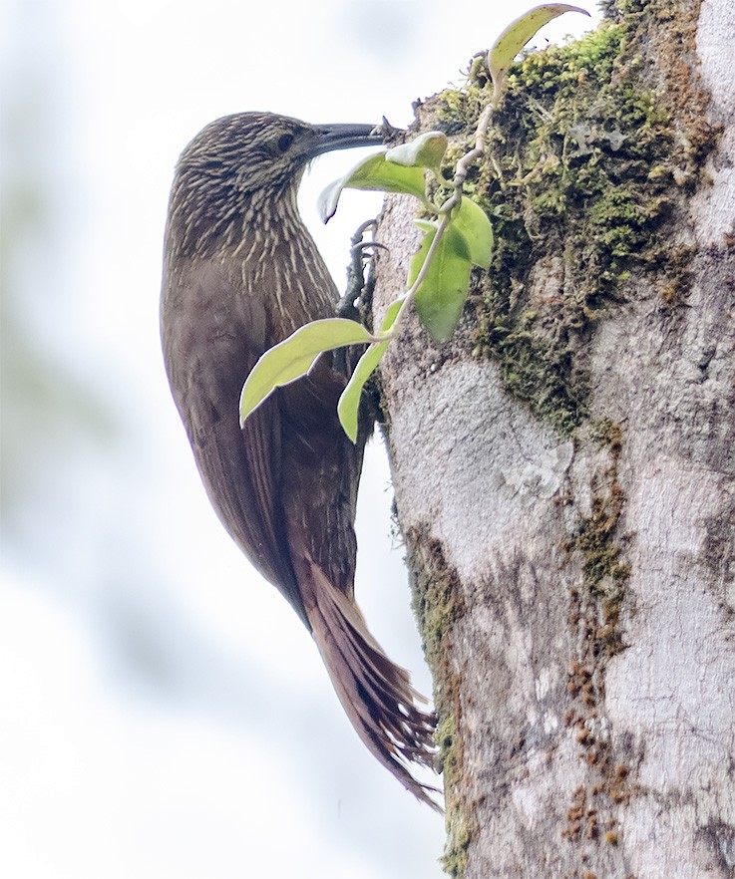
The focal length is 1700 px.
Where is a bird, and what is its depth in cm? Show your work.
Location: (295, 426)
Edge pixels: (210, 127), (420, 799)
Apparent size = √((420 − 210)² + (799 − 127)²) = 704 px
Real size ≈ 25.0 cm
Depth = focal length × real size ÷ apparent size = 1700 × 25.0 ÷ 704 = 60.4 cm
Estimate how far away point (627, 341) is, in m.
0.403
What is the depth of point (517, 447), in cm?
41.0
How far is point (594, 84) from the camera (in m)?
0.437
